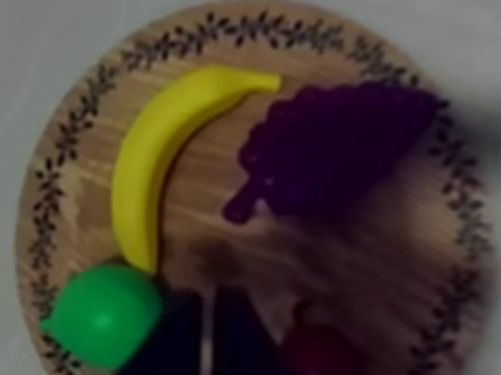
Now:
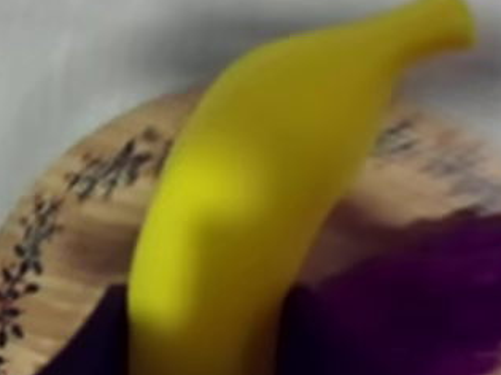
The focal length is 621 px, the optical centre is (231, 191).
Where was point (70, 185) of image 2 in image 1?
[125, 58]
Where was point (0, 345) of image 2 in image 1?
[59, 164]
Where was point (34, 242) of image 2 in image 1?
[95, 94]
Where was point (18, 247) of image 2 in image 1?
[83, 97]
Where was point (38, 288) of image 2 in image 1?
[93, 125]
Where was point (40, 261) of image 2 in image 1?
[97, 107]
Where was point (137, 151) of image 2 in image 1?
[172, 38]
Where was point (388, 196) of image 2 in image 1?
[326, 72]
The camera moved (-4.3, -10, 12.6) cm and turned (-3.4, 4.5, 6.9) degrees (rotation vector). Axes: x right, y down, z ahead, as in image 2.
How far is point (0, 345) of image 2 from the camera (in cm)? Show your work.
In image 1: (59, 164)
Lens distortion: too large to triangulate
Estimated depth ≈ 27.5 cm
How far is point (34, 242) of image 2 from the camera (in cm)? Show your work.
In image 1: (95, 94)
Lens distortion: too large to triangulate
Estimated depth ≈ 27.2 cm
